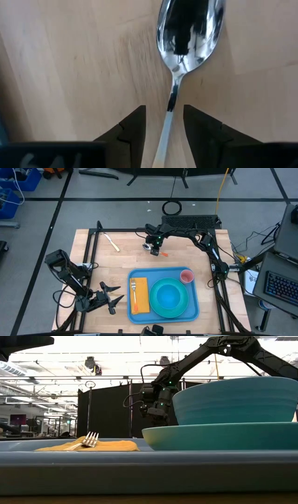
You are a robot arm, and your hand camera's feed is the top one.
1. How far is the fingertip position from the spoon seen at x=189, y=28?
6 cm.
